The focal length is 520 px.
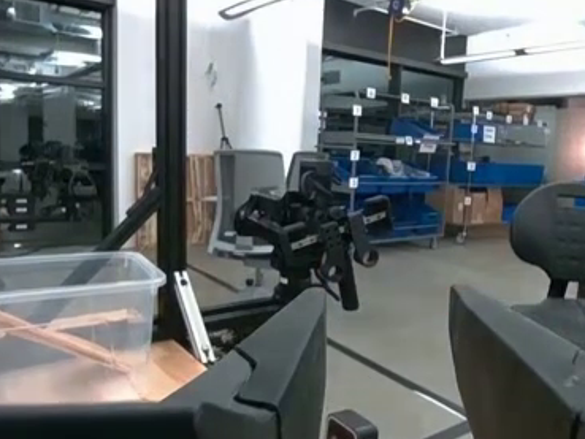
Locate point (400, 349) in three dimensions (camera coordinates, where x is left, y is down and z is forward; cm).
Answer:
(-65.0, 77.9, 302.4)

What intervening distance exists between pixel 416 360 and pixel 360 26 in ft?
13.568

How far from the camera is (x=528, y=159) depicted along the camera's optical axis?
567.2 centimetres

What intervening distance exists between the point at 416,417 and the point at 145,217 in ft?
6.150

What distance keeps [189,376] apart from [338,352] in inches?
94.04

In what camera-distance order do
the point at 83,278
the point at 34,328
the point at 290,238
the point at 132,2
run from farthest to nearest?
the point at 132,2 → the point at 290,238 → the point at 83,278 → the point at 34,328

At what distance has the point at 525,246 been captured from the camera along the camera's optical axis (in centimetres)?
147.6

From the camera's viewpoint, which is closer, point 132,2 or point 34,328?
point 34,328

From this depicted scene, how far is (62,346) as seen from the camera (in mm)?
585

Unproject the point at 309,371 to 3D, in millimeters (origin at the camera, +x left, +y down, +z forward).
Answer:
(-3, 24, 80)

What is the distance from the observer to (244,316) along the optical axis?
912mm

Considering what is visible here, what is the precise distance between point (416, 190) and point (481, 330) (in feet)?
18.432

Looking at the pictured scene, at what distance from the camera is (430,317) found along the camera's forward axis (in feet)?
11.719

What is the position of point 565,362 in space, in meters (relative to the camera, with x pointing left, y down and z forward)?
(-0.038, 0.020, 0.067)

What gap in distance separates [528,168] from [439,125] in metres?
1.138

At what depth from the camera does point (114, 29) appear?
5043 mm

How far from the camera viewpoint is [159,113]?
791 mm

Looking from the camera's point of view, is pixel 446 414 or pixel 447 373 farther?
pixel 447 373

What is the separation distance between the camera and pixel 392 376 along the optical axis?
2663 mm

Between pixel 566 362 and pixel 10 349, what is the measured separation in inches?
23.61

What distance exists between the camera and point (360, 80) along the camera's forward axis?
222.83 inches

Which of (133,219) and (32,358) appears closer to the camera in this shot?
(32,358)

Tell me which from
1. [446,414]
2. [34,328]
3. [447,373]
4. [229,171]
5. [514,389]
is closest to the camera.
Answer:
[514,389]
